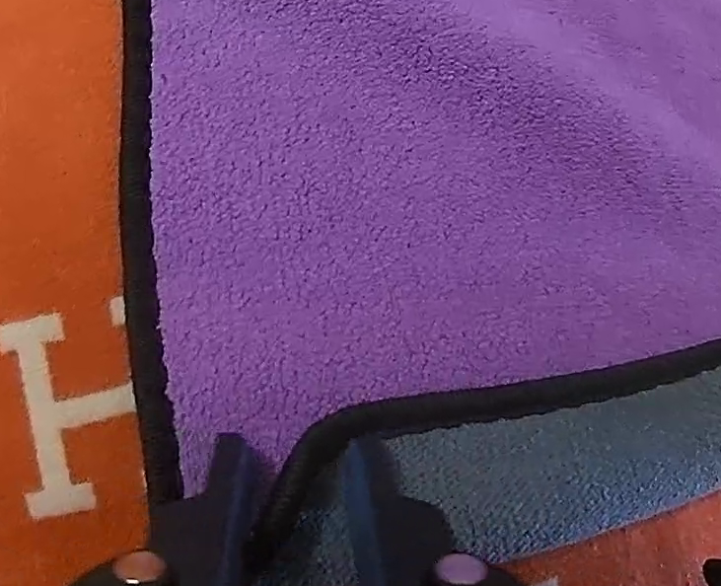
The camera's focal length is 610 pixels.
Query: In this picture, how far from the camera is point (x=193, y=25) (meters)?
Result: 0.138 meters
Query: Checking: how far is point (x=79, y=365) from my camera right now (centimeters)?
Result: 12.4 centimeters
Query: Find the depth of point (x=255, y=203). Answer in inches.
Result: 5.3 inches
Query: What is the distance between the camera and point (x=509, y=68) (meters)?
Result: 0.155 meters
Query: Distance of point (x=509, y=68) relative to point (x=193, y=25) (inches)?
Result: 3.3 inches
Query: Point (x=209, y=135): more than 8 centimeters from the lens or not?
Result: yes
